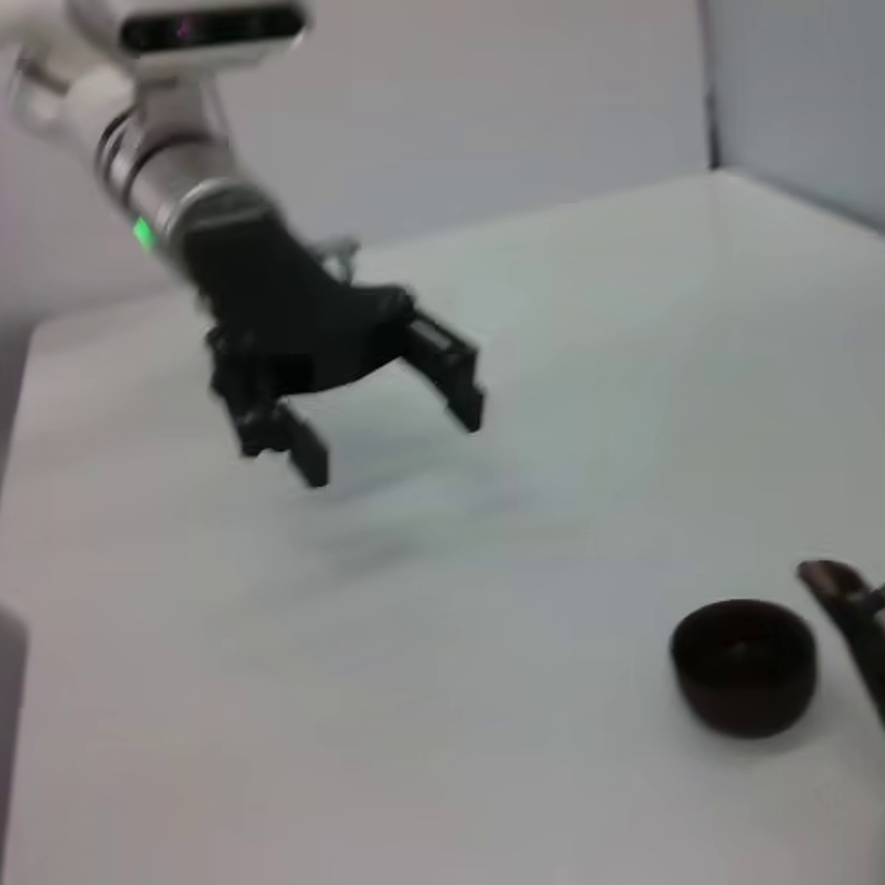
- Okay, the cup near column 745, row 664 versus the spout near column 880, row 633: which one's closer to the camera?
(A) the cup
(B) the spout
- B
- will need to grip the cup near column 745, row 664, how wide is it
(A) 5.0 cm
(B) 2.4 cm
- A
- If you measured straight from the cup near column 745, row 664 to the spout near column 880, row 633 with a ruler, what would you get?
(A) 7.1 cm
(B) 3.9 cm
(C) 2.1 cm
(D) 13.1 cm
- D
